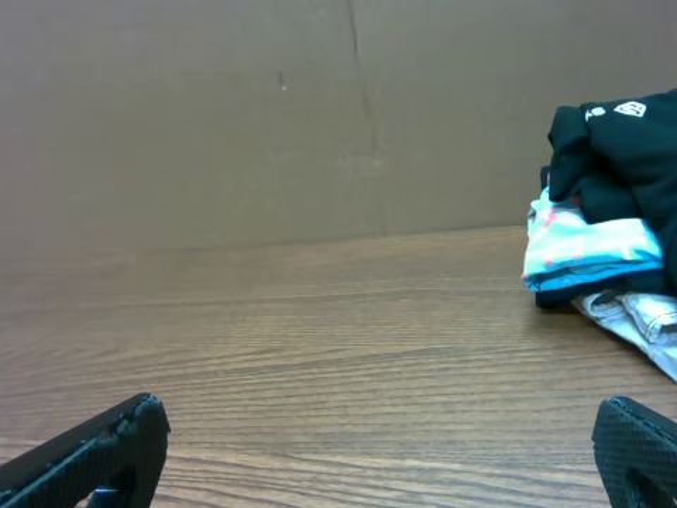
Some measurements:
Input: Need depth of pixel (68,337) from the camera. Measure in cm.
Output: 55.6 cm.
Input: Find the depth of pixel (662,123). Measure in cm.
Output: 31.5 cm.
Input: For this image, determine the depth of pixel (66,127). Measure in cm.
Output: 67.9 cm.
